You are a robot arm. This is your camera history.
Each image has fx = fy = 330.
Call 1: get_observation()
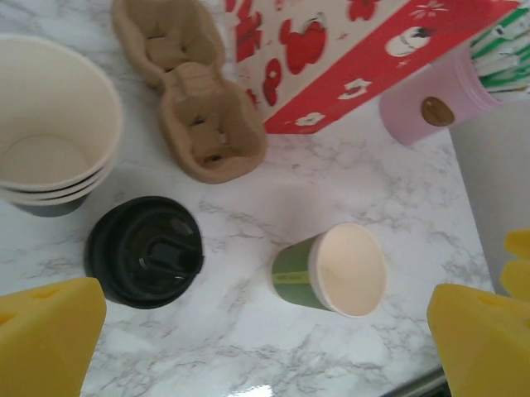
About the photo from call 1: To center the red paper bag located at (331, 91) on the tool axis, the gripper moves 0.064 meters right and 0.003 meters up.
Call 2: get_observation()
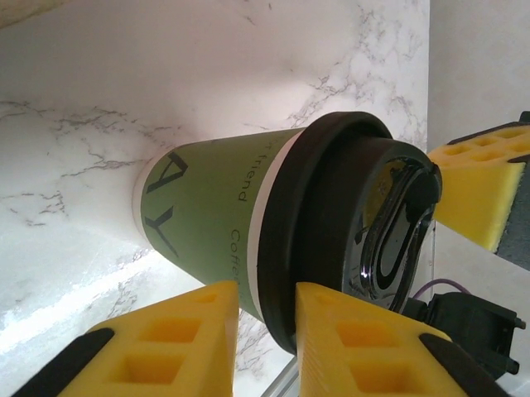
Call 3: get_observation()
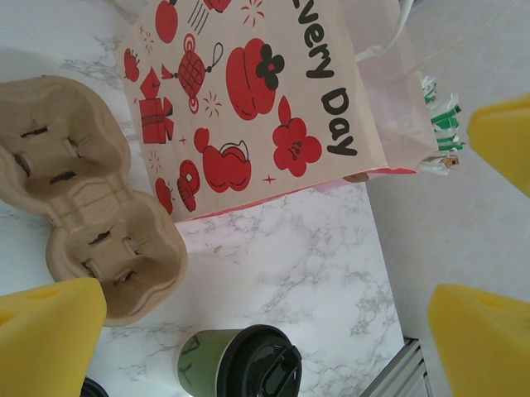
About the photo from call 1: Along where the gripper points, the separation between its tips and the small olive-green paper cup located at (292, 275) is 0.170 meters.
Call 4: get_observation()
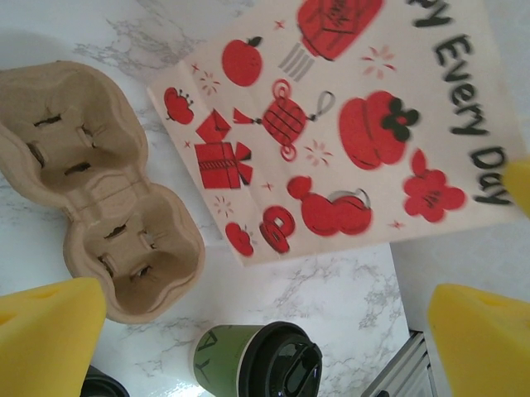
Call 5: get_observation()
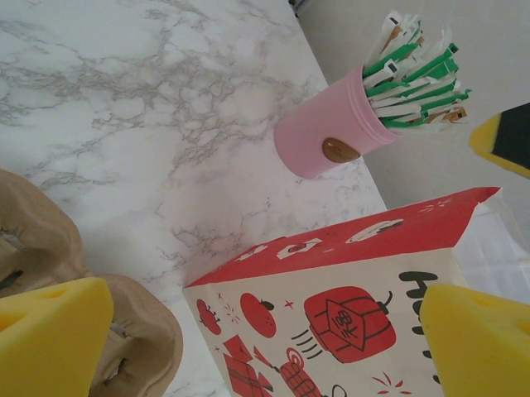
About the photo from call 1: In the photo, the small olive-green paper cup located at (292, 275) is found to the right of the gripper.
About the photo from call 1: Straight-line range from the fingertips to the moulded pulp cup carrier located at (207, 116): 0.304 meters.
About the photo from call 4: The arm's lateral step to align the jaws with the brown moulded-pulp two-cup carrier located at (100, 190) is 0.131 meters left.
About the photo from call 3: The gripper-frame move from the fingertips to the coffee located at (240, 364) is 0.022 meters left, 0.178 meters down and 0.095 meters forward.
